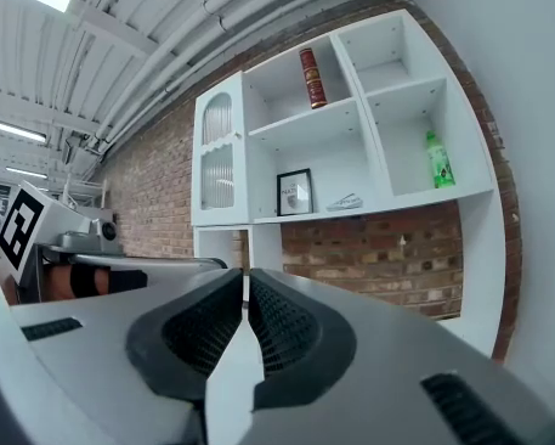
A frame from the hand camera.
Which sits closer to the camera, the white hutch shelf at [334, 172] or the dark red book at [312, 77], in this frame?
The dark red book is closer to the camera.
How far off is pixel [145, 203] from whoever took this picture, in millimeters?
It's roughly 1530 mm from the lens.
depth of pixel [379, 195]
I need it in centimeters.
Depth: 45.2 cm.
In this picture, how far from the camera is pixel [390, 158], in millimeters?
The depth is 612 mm.
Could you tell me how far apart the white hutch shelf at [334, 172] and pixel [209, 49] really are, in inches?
Looks like 52.1 in.
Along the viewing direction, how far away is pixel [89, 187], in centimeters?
Around 196.1 cm.
